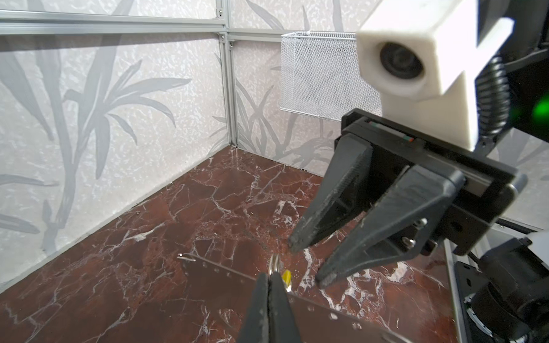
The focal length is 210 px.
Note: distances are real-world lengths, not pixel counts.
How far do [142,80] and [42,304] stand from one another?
0.465 m

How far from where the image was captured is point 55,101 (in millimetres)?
388

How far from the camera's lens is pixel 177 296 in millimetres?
374

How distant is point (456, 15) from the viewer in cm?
6.3

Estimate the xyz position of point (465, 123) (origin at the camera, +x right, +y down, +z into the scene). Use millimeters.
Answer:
(94, -22, 104)

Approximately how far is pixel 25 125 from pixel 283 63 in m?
0.559

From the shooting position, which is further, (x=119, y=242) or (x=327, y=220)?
(x=119, y=242)

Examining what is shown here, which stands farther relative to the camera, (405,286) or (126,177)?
(126,177)

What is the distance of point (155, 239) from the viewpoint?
46.5cm

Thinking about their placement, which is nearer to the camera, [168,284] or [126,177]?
[168,284]

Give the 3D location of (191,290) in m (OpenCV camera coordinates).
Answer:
(-0.153, 0.204, 0.384)

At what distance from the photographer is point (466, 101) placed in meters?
0.094

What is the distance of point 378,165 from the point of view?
139 mm

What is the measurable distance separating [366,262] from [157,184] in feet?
2.099

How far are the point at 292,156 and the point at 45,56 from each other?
2.188ft

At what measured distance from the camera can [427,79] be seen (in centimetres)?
7.8

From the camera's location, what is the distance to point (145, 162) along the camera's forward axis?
22.98 inches
